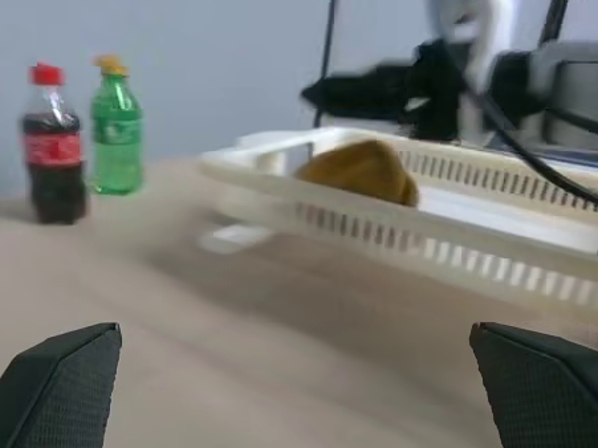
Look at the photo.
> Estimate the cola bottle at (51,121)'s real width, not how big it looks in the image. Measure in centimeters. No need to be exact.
About 5 cm
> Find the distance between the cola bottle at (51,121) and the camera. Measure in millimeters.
About 486 mm
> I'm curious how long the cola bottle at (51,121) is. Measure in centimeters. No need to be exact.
About 15 cm
